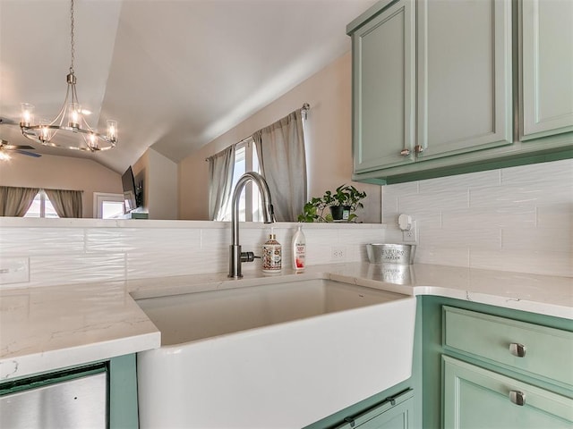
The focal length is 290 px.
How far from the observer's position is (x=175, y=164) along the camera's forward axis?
4461mm

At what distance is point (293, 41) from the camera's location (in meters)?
2.03

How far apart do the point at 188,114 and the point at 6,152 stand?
67.1 inches

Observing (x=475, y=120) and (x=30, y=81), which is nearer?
(x=475, y=120)

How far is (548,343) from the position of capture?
693mm

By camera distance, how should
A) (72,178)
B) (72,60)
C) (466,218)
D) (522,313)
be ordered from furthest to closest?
(72,178) > (72,60) > (466,218) > (522,313)

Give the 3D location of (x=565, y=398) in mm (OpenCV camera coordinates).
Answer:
(637, 420, 669)

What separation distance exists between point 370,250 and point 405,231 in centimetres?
27

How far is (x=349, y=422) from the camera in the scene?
0.70 metres

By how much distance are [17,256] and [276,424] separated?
0.84 metres

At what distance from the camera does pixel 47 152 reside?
9.69ft

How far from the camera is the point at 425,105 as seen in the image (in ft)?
4.09

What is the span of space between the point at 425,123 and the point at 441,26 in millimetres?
387

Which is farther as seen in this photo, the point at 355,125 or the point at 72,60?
the point at 72,60

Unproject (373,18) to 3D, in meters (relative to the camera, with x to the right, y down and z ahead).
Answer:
(0.44, -1.00, 1.49)

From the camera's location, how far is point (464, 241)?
4.49 ft

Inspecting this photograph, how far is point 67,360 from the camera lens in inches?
16.1

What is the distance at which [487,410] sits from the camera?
797 mm

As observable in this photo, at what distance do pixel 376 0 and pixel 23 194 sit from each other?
11.1 feet

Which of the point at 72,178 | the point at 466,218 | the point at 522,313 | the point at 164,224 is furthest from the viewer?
the point at 72,178

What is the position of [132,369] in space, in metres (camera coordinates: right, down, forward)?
(-0.25, 0.25, 0.48)

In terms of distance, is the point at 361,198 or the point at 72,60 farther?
the point at 72,60

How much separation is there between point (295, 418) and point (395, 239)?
1.27 m
